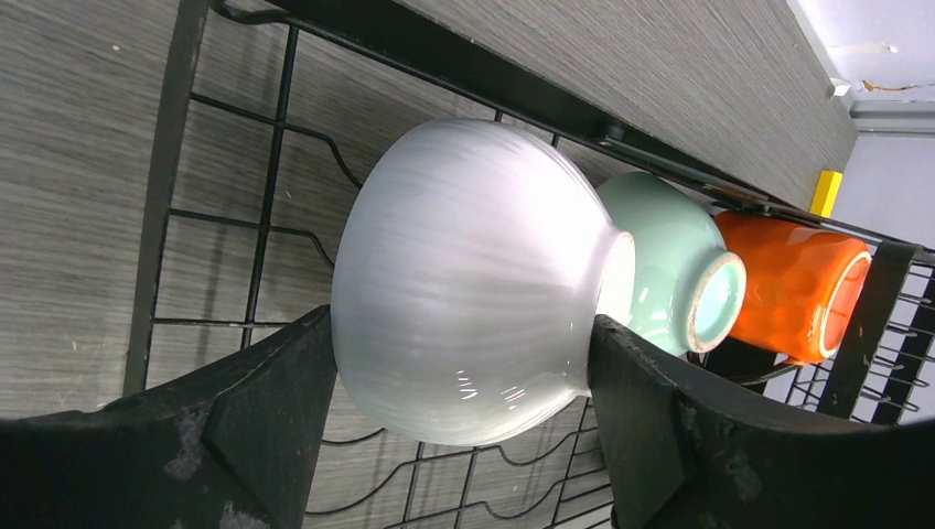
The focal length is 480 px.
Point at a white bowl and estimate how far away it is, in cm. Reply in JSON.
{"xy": [474, 276], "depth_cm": 12.8}
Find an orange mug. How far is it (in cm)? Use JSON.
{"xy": [788, 292], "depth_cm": 28.3}
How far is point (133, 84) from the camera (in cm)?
15.1
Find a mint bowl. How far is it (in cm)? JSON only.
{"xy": [667, 265], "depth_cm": 22.8}
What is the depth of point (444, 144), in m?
0.142
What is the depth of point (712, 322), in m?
0.253
